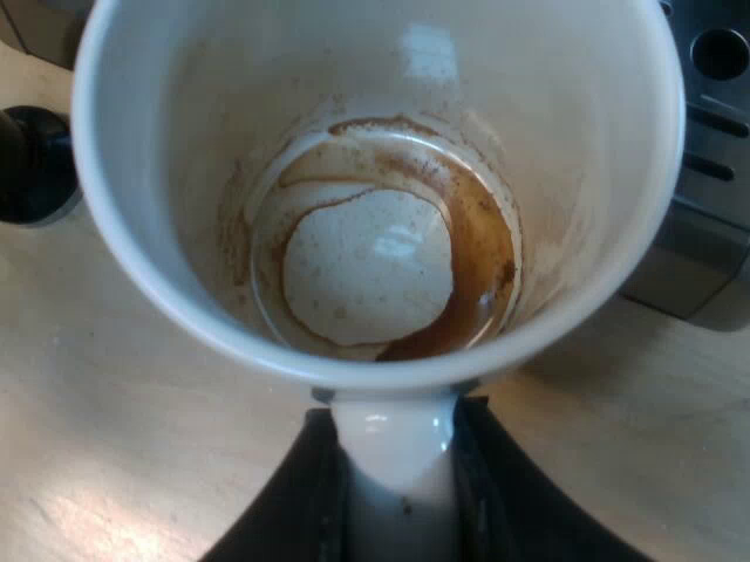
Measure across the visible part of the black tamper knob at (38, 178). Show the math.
Physical span ≈ 4.9 cm
Opposite edges: (38, 107), (38, 221)
Span in the image = 221 - 107 = 114 px
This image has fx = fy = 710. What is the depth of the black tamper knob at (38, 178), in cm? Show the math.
Depth = focal length × physical span / span in the image = 710 × 4.9 / 114 = 30.5 cm
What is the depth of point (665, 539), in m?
0.265
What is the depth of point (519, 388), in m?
0.278
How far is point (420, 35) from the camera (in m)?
0.136
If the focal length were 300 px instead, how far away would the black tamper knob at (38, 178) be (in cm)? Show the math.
Depth = focal length × physical span / span in the image = 300 × 4.9 / 114 = 12.9 cm
